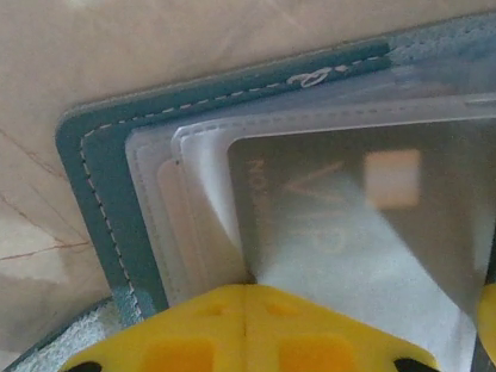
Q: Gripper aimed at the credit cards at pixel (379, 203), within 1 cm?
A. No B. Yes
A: A
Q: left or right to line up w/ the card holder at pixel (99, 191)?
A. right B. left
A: B
